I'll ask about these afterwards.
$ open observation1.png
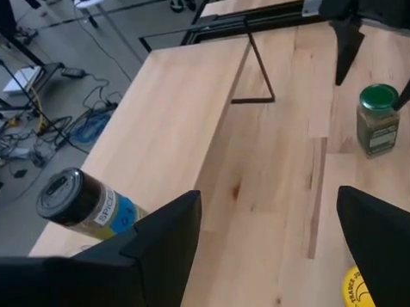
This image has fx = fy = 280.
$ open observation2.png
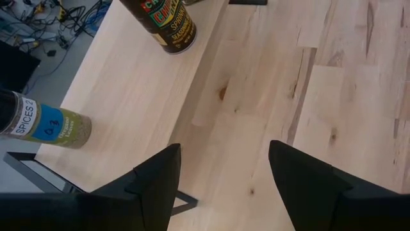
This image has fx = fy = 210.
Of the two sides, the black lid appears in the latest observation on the left.
